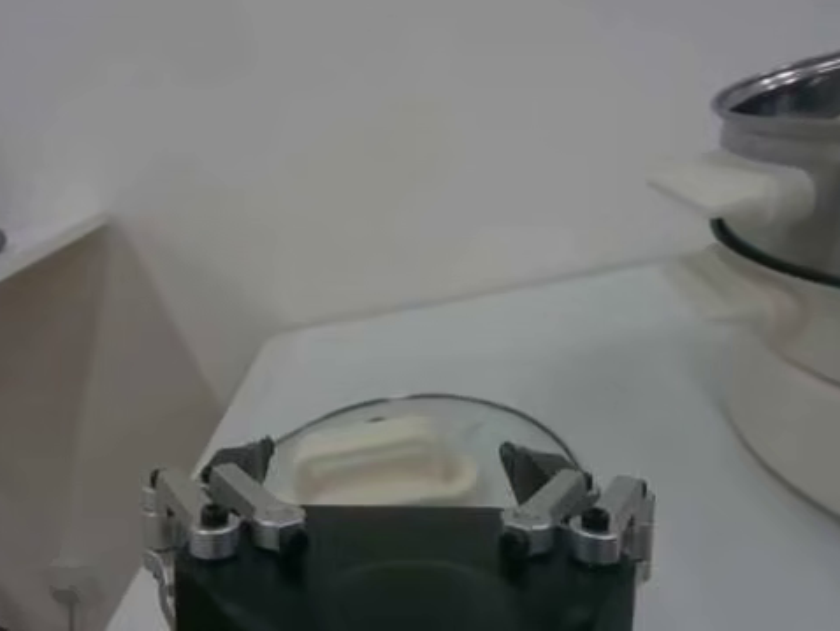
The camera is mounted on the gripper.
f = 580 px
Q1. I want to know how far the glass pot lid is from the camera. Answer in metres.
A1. 0.381 metres

